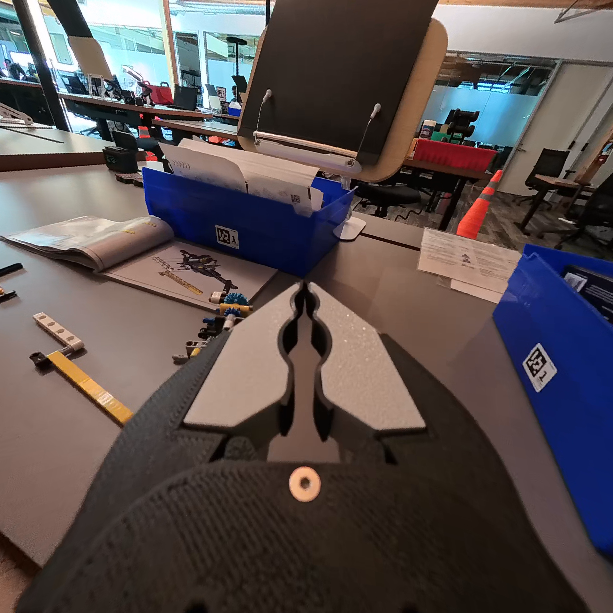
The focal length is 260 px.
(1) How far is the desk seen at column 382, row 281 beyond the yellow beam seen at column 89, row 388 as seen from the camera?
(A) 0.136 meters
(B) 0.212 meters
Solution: (B) 0.212 meters
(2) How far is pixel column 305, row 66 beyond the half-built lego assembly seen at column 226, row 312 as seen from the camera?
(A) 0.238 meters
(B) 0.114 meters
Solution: (A) 0.238 meters
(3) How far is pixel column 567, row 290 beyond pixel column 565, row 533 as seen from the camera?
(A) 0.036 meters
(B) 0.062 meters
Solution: (B) 0.062 meters
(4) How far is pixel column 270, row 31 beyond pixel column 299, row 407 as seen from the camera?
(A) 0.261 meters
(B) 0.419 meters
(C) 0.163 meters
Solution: (A) 0.261 meters
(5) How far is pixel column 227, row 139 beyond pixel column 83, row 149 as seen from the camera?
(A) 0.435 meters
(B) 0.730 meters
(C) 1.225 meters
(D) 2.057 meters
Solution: (C) 1.225 meters
